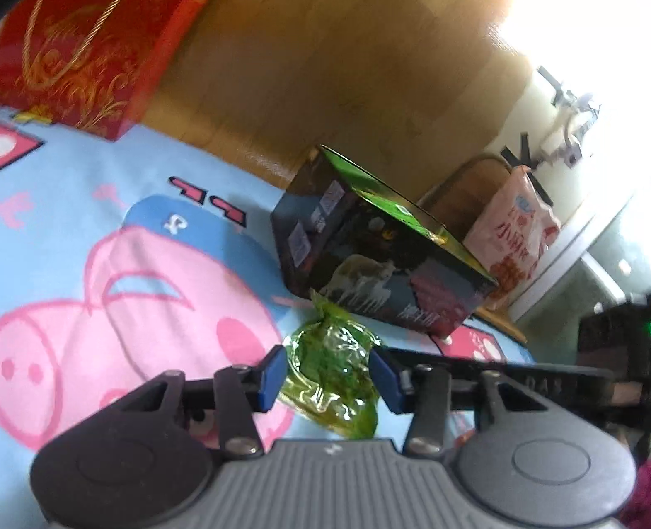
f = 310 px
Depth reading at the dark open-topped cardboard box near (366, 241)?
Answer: 202 millimetres
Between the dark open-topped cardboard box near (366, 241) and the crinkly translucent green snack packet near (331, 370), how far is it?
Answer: 86 millimetres
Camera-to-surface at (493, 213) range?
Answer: 432 millimetres
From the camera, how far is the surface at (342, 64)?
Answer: 310 millimetres
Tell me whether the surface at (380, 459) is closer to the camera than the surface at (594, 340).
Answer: yes
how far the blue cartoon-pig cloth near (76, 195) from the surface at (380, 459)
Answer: 214 millimetres
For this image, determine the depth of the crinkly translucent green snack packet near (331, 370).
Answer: 165 millimetres
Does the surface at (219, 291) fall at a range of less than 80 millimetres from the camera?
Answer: no
